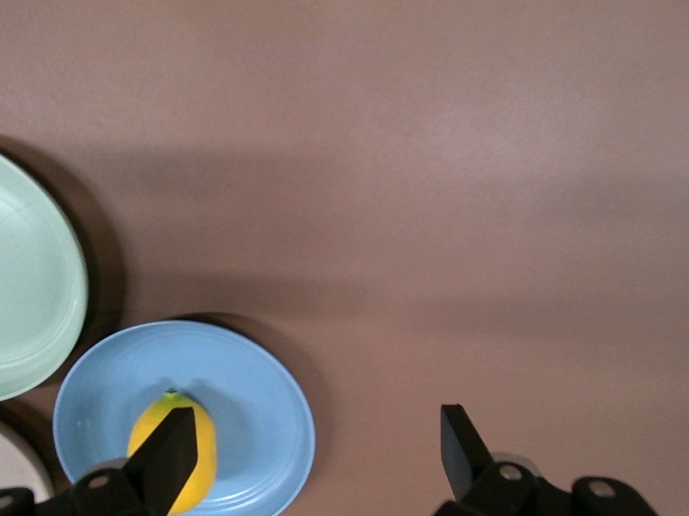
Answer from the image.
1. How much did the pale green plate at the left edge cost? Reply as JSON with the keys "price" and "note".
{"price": null, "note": "The price can't be told from the photo."}
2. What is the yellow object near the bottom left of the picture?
It looks like a lemon.
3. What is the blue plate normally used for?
Serving or holding food
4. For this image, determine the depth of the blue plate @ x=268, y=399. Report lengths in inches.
13.0
